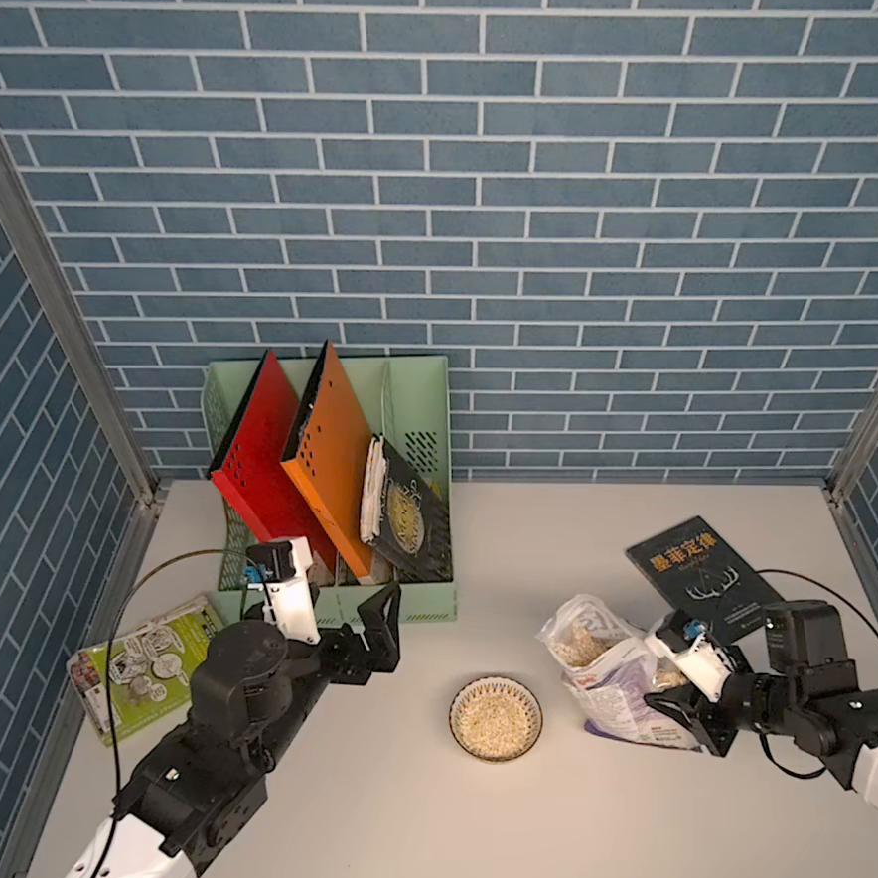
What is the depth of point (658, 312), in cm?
102.1
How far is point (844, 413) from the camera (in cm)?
117.7
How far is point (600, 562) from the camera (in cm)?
114.0
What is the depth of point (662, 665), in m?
0.741
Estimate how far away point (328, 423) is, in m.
0.894
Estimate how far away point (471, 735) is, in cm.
91.3
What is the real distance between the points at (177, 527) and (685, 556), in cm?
80.9
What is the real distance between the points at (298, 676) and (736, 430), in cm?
87.3
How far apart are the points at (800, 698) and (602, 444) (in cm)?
64.9
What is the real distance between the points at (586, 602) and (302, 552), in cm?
31.9
